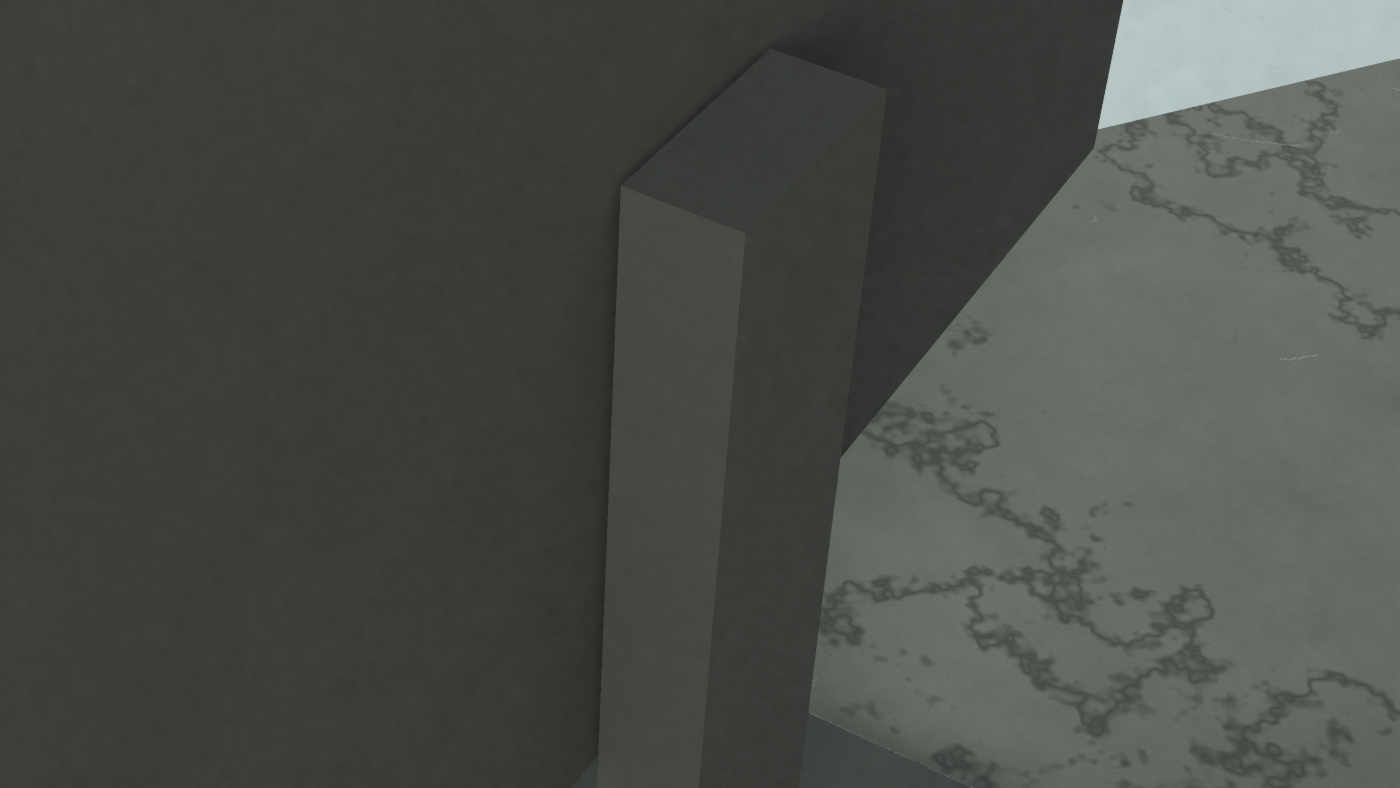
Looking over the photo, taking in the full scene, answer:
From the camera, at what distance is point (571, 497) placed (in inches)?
17.21

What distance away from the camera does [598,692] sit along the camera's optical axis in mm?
489

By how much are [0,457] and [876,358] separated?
0.329 metres

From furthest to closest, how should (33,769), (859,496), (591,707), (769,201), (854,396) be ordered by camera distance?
(859,496) → (854,396) → (591,707) → (769,201) → (33,769)

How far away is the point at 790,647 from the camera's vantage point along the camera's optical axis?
509mm

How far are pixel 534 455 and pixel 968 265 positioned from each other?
0.236 metres

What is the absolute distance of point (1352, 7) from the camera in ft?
8.793

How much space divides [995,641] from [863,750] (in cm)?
7.2

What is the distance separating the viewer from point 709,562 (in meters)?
0.445

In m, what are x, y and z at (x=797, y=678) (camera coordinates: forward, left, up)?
(0.523, -0.022, -0.065)

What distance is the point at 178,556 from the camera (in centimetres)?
32.0

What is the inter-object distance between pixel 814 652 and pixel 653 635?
0.072 meters

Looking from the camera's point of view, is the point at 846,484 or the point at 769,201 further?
the point at 846,484

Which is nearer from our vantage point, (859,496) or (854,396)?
(854,396)

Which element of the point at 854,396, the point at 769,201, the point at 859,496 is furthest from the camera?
the point at 859,496

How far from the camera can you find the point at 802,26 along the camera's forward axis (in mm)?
453

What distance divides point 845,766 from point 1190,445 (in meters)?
0.203

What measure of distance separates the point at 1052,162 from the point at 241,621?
37.4 cm

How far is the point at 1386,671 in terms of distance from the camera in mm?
710

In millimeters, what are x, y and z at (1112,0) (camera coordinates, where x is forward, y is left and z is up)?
(654, -118, 112)

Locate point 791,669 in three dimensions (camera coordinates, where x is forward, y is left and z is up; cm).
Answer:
(51.6, -2.1, -6.2)

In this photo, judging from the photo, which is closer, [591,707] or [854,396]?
[591,707]

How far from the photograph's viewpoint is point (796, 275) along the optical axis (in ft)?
1.389
